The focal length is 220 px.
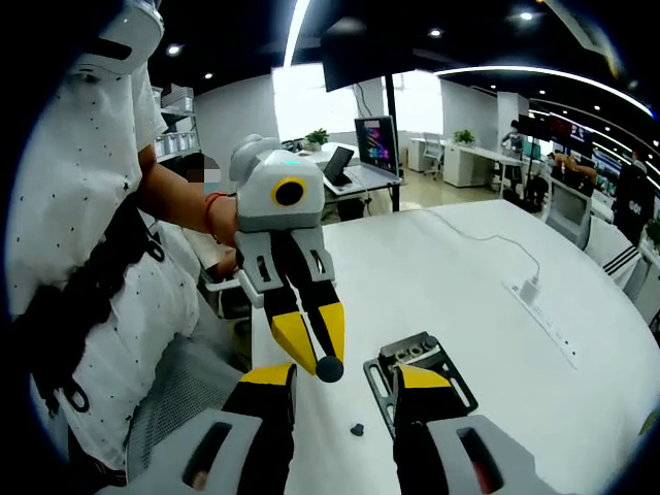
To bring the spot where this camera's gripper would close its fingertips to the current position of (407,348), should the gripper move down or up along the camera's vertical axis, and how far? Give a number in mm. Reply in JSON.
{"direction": "down", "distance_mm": 65}

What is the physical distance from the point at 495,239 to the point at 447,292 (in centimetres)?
34.7

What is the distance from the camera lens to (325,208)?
2.876m

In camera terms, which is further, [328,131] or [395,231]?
[328,131]

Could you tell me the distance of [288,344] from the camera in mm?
141

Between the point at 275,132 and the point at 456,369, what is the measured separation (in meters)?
4.462

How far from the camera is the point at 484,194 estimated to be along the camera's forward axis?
3100mm

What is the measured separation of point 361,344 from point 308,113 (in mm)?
4431

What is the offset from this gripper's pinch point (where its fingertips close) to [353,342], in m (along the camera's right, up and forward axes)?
(0.019, -0.079, 0.237)

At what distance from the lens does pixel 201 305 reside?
1.072ft

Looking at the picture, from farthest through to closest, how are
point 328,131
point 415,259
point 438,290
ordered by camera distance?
point 328,131 > point 415,259 > point 438,290

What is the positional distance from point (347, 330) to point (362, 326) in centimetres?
2.9

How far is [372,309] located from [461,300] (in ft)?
0.639

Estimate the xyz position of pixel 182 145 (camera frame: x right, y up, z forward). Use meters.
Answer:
(-1.770, 1.304, 1.719)

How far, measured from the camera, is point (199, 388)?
0.740 ft

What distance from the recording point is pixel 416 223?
2.287ft

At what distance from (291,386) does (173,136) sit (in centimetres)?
257.1

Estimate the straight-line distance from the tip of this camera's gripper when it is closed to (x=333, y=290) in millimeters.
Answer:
66

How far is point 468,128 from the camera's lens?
403.3cm

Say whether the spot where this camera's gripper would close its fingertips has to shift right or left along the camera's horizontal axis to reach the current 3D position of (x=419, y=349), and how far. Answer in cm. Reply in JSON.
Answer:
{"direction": "right", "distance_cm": 11.0}

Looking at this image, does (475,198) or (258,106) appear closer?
(475,198)

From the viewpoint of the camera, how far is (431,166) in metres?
3.913

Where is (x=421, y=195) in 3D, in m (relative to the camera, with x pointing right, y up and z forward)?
(1.221, 1.002, 3.027)

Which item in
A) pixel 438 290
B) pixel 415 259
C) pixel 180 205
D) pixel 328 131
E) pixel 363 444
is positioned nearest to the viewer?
pixel 363 444

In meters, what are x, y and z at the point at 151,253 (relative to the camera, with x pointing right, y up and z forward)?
(-0.239, 0.011, 0.201)

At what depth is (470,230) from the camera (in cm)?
64.3

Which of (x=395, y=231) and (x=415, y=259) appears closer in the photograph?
(x=415, y=259)
